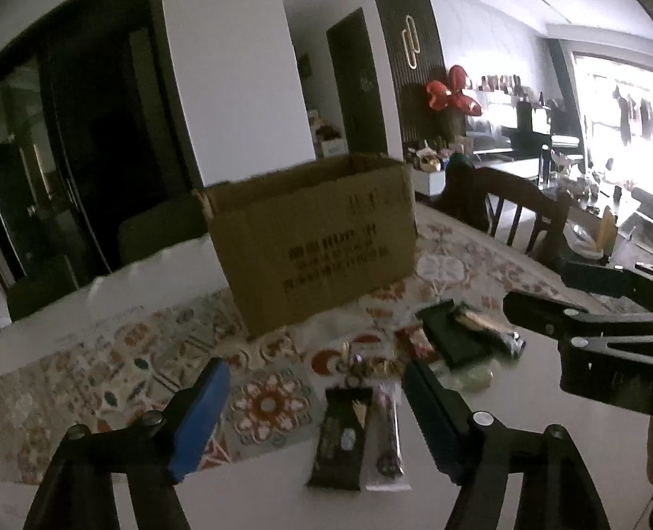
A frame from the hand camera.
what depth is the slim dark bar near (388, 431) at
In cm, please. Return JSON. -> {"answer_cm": 18.4}
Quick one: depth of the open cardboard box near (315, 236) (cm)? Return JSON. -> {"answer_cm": 29.2}
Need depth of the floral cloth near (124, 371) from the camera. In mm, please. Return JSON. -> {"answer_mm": 292}
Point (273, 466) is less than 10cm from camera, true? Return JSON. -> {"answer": false}
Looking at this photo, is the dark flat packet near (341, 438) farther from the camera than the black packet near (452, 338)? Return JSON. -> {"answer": false}
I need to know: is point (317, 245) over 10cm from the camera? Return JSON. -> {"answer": true}
